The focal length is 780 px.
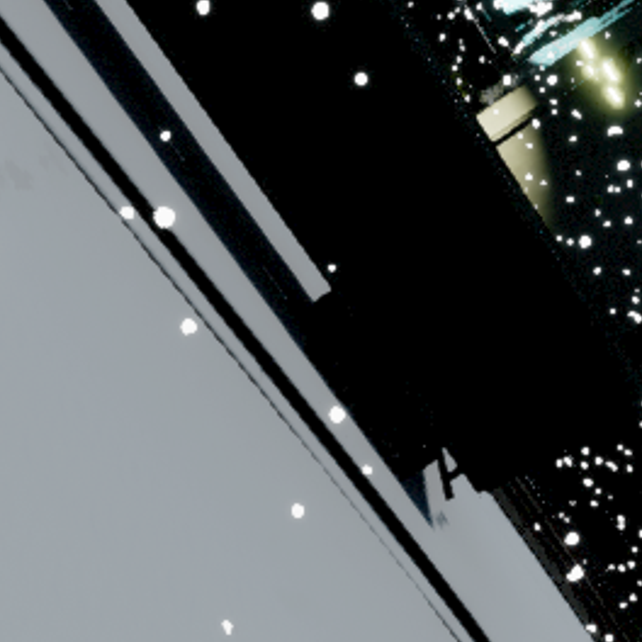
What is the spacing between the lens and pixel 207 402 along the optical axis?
7703 millimetres

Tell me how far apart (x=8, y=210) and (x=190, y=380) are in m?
2.35

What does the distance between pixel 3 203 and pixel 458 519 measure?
982cm

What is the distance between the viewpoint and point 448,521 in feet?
42.0

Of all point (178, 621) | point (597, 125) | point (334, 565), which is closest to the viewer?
point (178, 621)

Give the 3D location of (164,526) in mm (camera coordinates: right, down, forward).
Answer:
(-1123, 1460, 5721)

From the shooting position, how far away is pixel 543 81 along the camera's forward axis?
2839cm

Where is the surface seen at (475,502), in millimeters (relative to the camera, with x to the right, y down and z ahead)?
(3166, 3646, 16059)

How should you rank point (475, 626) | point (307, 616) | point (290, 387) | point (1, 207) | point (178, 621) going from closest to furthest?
point (178, 621), point (1, 207), point (307, 616), point (290, 387), point (475, 626)

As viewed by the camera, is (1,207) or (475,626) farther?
(475,626)

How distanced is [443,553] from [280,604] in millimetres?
5227

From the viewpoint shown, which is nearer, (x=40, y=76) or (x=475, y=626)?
(x=40, y=76)

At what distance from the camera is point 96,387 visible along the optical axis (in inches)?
236

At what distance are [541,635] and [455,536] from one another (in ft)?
9.80

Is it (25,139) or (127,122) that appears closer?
(25,139)

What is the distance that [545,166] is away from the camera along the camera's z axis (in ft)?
98.0

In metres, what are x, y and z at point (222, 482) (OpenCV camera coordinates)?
(-0.86, 1.41, 6.98)

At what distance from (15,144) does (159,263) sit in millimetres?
2042

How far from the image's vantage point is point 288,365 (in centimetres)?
979

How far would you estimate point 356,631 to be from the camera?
7707mm

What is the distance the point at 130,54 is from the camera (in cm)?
1221

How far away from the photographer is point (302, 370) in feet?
34.0

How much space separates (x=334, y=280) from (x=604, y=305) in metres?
23.8
